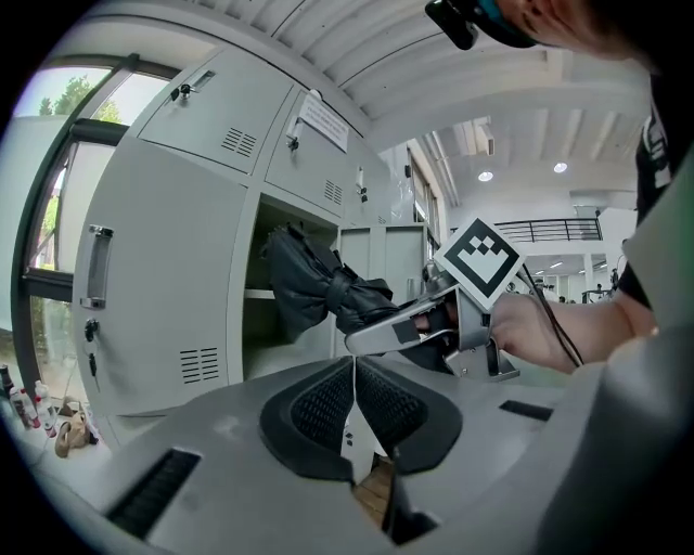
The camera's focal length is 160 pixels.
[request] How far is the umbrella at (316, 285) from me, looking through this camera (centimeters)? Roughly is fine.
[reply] roughly 19 centimetres
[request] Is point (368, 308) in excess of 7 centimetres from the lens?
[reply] yes
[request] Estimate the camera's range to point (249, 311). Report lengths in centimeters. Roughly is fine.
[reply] roughly 64 centimetres
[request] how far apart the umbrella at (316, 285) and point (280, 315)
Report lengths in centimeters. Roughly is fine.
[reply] roughly 63 centimetres
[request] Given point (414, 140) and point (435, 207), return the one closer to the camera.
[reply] point (414, 140)
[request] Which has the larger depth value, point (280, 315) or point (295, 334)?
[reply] point (280, 315)
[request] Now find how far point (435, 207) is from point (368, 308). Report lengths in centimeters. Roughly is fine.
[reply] roughly 647 centimetres
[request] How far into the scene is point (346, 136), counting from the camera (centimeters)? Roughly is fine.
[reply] roughly 52 centimetres
